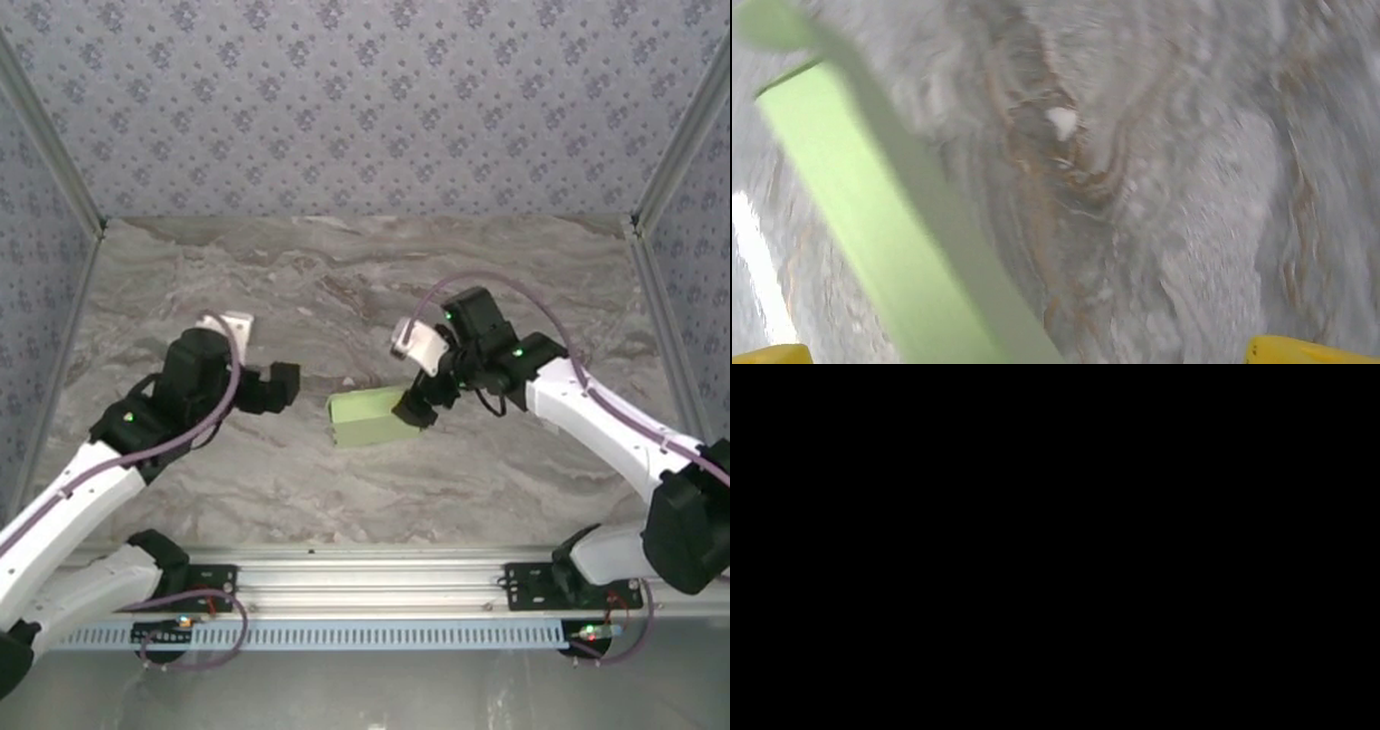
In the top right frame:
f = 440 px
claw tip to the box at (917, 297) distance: 0.053 m
